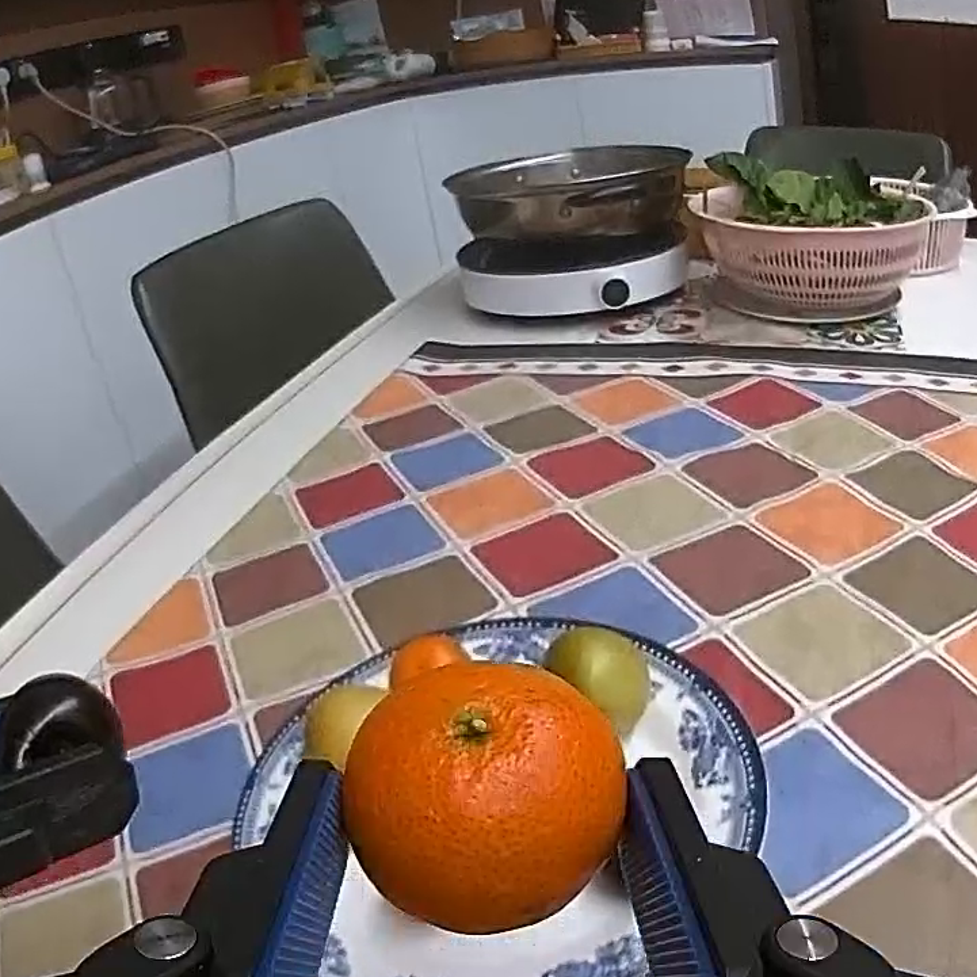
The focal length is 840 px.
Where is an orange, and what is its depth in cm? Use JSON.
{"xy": [481, 782], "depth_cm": 10.4}
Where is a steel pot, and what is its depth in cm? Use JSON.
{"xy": [609, 189], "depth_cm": 69.4}
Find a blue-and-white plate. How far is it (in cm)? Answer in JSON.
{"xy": [390, 972], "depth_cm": 26.8}
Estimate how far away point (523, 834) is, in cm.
10.3
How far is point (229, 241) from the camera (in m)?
0.944
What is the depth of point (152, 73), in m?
1.526
